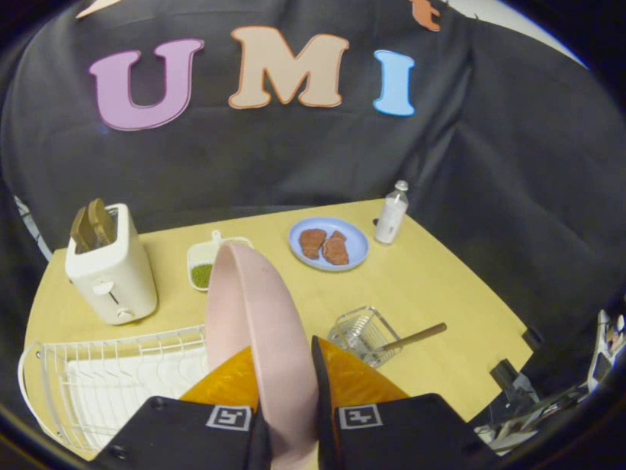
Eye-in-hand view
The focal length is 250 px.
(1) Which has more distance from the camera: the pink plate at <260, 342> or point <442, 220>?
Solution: point <442, 220>
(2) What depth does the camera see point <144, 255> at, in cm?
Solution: ~44.1 cm
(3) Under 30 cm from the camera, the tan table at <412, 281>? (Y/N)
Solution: N
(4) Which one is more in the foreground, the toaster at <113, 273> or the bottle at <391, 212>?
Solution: the toaster
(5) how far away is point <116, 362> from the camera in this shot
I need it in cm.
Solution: ~26.8 cm
